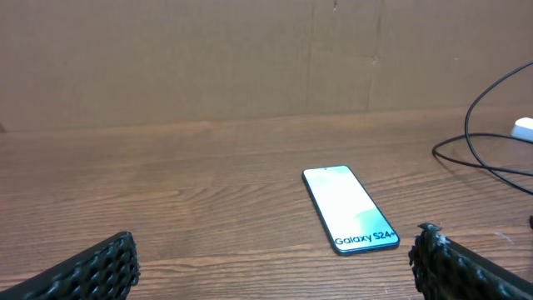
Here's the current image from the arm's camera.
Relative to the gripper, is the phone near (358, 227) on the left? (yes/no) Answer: No
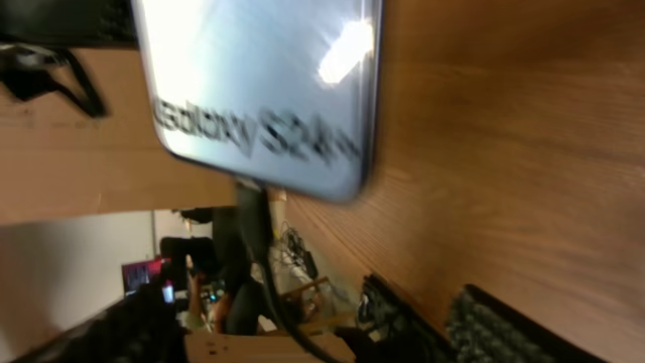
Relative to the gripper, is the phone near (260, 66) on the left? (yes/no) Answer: Yes
